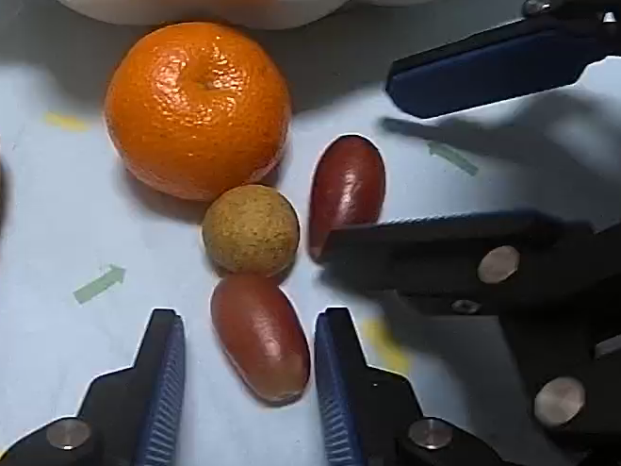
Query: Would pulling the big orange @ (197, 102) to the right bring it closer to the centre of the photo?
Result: yes
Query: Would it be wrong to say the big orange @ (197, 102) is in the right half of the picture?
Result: yes
